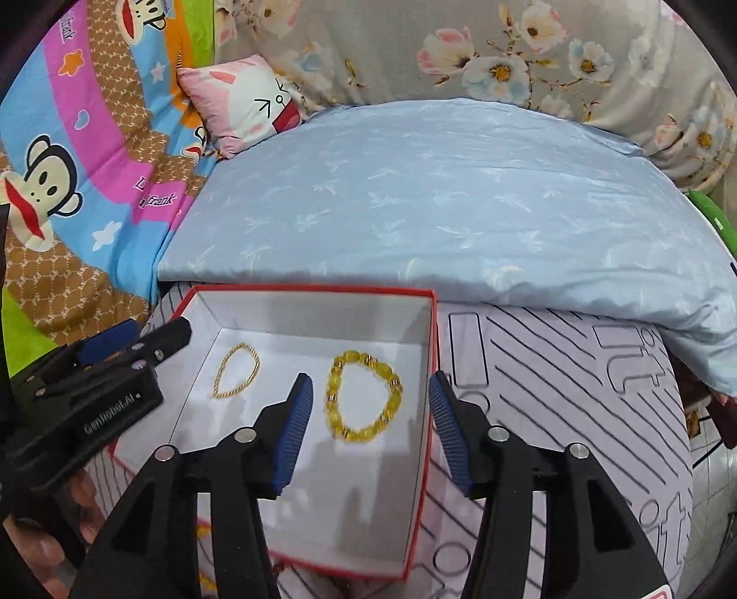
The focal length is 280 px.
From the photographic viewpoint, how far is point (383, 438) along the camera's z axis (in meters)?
0.20

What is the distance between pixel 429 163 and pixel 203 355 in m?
0.44

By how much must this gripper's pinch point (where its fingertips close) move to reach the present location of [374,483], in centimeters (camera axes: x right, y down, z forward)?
(0.2, 8.4, 4.3)

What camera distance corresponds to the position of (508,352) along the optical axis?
226mm

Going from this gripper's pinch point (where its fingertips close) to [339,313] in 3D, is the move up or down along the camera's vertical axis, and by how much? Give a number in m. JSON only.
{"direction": "up", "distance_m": 0.034}

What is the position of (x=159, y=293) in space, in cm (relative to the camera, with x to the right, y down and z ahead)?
(-32.8, -2.6, 35.7)

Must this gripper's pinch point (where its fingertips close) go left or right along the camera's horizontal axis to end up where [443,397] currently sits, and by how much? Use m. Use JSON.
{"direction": "right", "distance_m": 0.026}

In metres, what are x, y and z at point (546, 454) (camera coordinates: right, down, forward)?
(0.055, 0.045, 0.068)

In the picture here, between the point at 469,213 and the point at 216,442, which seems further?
the point at 469,213

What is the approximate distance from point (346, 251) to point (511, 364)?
0.634 feet

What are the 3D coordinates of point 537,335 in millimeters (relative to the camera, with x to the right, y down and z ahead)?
(155, 24, 232)

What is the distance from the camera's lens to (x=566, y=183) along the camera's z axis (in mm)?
368

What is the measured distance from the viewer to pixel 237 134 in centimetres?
62.6

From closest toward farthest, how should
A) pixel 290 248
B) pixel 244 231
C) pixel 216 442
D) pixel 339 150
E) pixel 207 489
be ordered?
pixel 207 489 < pixel 216 442 < pixel 290 248 < pixel 244 231 < pixel 339 150

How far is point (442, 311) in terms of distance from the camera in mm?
266

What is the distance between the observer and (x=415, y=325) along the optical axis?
229 mm

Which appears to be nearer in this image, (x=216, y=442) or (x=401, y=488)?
(x=401, y=488)

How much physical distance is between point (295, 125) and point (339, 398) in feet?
3.04

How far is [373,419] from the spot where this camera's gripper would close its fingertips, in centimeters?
8.9

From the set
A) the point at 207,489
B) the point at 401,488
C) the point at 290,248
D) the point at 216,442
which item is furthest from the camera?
the point at 290,248

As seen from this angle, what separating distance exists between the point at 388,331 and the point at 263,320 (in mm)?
119

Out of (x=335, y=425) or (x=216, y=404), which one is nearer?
(x=335, y=425)

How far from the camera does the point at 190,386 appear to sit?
239 millimetres

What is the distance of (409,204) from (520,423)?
0.28 metres

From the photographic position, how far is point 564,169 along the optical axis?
0.41m

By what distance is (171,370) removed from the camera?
0.707ft

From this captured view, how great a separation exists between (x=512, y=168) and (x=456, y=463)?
0.49 metres
